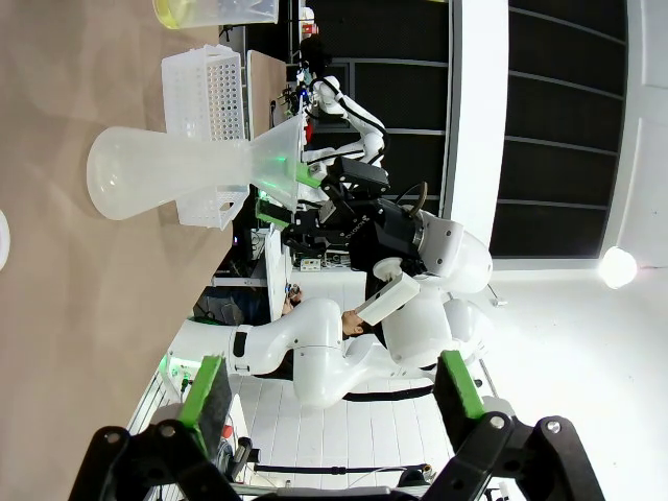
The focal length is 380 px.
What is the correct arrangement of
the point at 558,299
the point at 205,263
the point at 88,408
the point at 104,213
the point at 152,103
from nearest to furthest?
the point at 88,408, the point at 104,213, the point at 152,103, the point at 205,263, the point at 558,299

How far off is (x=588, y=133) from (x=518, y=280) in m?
2.313

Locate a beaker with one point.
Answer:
(213, 12)

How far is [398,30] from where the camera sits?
3.645m

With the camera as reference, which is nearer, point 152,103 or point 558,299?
point 152,103

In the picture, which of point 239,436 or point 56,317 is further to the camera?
point 239,436

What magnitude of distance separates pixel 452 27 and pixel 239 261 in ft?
11.351

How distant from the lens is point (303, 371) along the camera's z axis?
2.491 feet

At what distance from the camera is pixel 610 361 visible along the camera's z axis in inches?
129.99

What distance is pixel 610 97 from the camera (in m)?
3.859

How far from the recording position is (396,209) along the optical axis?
0.430 meters

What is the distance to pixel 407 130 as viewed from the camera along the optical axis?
4.235 metres

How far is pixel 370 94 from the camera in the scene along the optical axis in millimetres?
4035

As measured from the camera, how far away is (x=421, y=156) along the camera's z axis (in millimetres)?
4396

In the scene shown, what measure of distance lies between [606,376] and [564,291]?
5.582 ft

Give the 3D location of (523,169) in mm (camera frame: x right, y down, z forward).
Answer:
(2463, -1132, 4370)

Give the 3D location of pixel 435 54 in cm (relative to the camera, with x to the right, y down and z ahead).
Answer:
(117.4, -230.1, 377.0)

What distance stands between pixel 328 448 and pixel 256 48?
13.200ft
